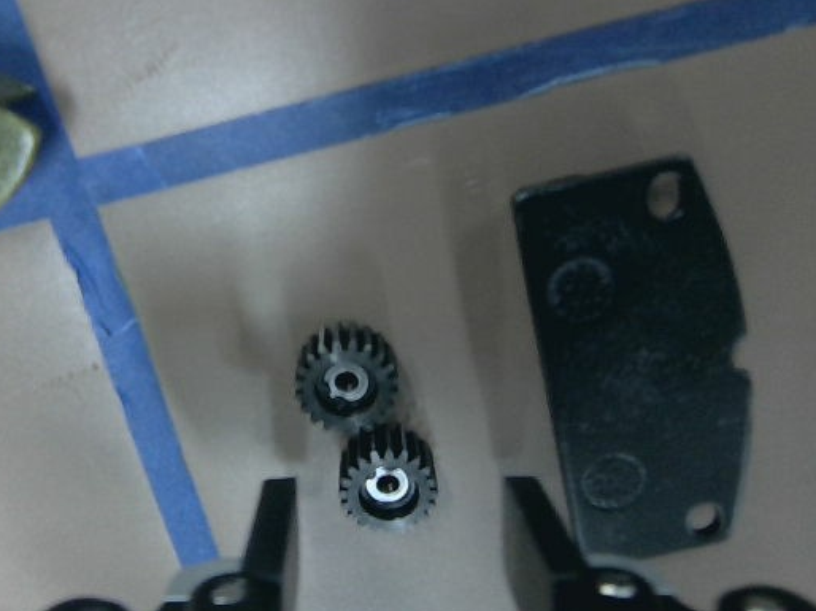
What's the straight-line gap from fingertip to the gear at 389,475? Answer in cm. 0.9 cm.
